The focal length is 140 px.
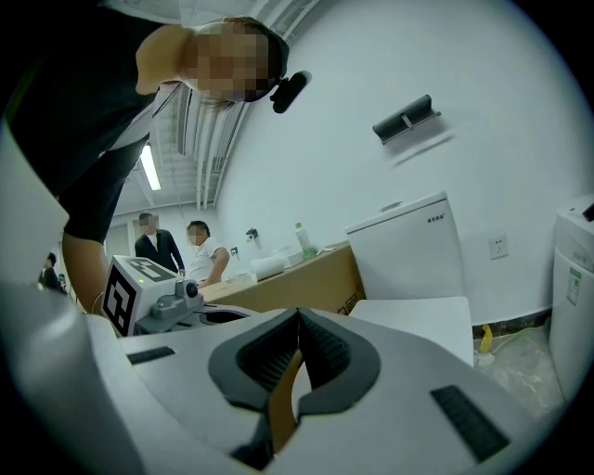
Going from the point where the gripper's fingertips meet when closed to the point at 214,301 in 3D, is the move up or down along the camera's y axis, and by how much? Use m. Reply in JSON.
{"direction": "down", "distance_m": 0.075}

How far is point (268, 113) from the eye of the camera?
110.4cm

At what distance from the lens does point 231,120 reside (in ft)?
4.815

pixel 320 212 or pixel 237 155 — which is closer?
pixel 320 212

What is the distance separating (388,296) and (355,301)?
0.133 meters

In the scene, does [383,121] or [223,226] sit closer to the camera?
[383,121]

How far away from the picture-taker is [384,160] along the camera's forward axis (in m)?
0.546

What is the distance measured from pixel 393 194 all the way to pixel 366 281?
413 millimetres

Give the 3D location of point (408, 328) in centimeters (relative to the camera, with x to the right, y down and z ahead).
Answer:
(26.6, 21.9, 25.0)

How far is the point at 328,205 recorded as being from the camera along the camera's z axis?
85.2 centimetres

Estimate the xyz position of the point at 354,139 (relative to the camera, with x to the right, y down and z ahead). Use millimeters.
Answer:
(294, -526, 625)

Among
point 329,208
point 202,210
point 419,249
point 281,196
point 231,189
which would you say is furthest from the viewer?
point 202,210

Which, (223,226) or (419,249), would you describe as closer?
(419,249)

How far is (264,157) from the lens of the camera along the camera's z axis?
4.200ft

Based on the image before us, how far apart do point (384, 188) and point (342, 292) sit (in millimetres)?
508

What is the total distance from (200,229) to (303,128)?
1338mm

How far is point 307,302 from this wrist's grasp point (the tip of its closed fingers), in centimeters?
30.7

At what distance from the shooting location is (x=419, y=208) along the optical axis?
0.314 metres

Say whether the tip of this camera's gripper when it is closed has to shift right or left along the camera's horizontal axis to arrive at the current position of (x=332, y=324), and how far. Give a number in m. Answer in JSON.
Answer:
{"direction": "right", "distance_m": 0.028}

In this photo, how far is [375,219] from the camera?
0.425 meters

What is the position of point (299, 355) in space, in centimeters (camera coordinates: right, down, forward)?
(0.2, 32.1, 31.5)

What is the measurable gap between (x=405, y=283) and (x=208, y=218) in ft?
13.484

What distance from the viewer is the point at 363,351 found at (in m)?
0.048

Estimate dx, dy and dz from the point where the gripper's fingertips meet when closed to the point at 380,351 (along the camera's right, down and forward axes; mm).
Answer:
(43, -3, -60)

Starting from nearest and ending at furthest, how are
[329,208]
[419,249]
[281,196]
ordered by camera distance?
1. [419,249]
2. [329,208]
3. [281,196]

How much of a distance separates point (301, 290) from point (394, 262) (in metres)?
0.311

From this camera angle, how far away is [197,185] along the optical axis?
2.392 metres
